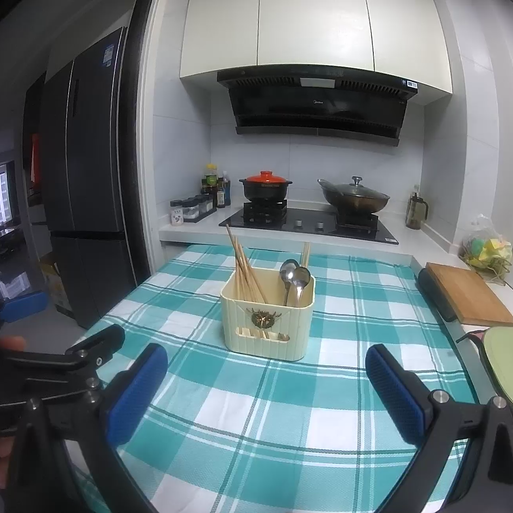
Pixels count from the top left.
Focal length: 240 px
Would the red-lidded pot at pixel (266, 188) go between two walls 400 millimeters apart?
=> Yes
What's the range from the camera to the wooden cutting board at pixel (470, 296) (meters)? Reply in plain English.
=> The distance between the lens and the wooden cutting board at pixel (470, 296) is 0.464 meters.
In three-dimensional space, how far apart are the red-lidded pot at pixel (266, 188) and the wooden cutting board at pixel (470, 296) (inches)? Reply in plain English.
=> The distance separating the red-lidded pot at pixel (266, 188) and the wooden cutting board at pixel (470, 296) is roughly 34.8 inches.
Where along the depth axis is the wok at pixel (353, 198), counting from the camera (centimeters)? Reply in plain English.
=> The z-distance from the camera to the wok at pixel (353, 198) is 90.0 centimeters.
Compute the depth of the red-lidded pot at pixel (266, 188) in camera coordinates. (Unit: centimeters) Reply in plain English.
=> The z-distance from the camera to the red-lidded pot at pixel (266, 188) is 102.0 centimeters.
